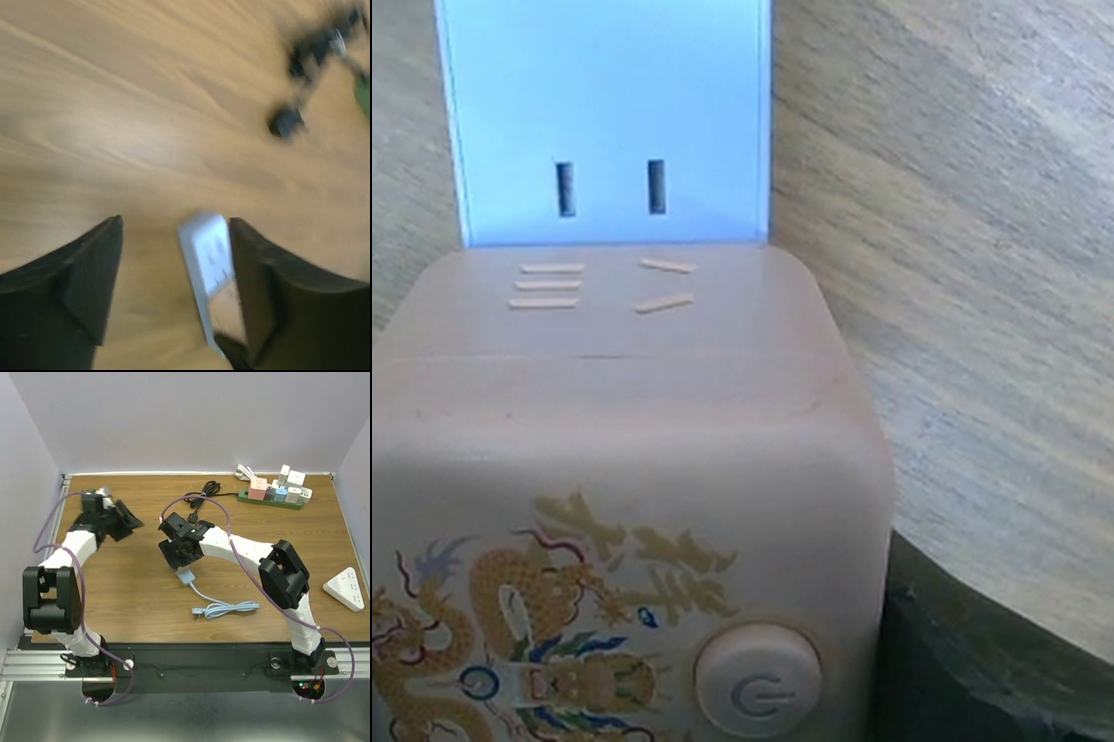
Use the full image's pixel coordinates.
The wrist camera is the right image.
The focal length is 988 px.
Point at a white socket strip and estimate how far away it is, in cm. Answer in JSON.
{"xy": [604, 18], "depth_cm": 12.8}
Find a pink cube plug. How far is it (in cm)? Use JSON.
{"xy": [604, 538], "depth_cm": 9.3}
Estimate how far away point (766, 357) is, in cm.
10.2
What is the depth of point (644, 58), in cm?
12.9
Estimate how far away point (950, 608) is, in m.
0.099
